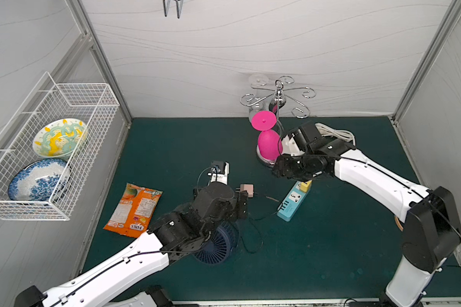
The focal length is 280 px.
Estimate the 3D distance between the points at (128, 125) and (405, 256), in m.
1.142
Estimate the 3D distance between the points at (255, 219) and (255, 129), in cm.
30.8
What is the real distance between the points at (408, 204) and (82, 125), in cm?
74.9
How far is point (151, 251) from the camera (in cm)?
48.8
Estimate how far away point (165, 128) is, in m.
1.206
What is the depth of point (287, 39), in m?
0.995
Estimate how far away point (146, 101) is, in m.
1.195
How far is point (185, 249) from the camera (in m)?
0.524
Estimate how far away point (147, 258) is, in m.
0.480
